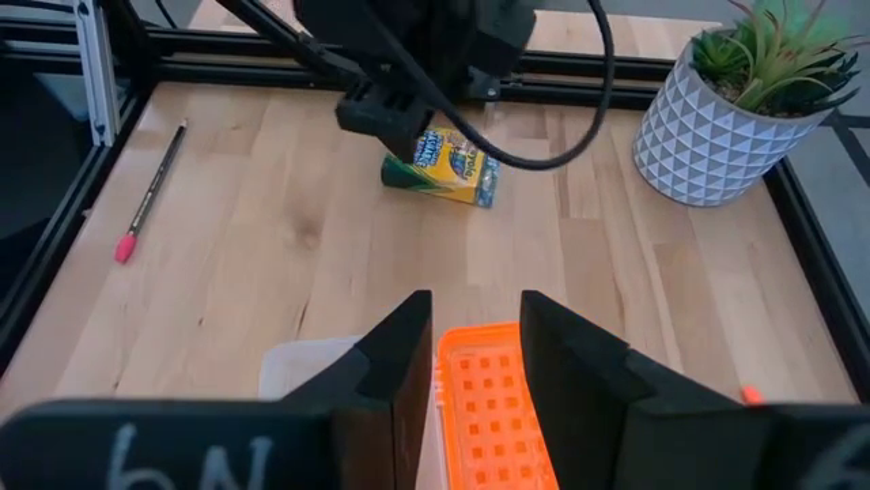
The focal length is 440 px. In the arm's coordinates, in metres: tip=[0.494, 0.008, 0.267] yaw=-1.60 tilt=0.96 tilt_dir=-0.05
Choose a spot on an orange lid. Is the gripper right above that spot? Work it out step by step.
Orange lid: at (492, 407)
Spot straight below the gripper: (437, 467)
Offset right in the image ≈ 0.044 m
Offset up in the image ≈ 0.042 m
Image right, in the arm's axes = (cos(yaw), sin(yaw)) = (cos(-1.60), sin(-1.60)) = (-0.029, -1.000)
Image up, in the arm's axes = (-sin(yaw), cos(yaw)) = (1.000, -0.029)
Move = offset right · image right + offset up · image up = 0.044 · (-0.029, -1.000) + 0.042 · (1.000, -0.029) = (0.041, -0.045) m
New position = tip + move = (0.494, 0.008) + (0.041, -0.045) = (0.535, -0.037) m
Length of the move = √(0.041² + (-0.045)²) = 0.061 m
Lined up (within 0.02 m)? 0.061 ≥ 0.02, so no
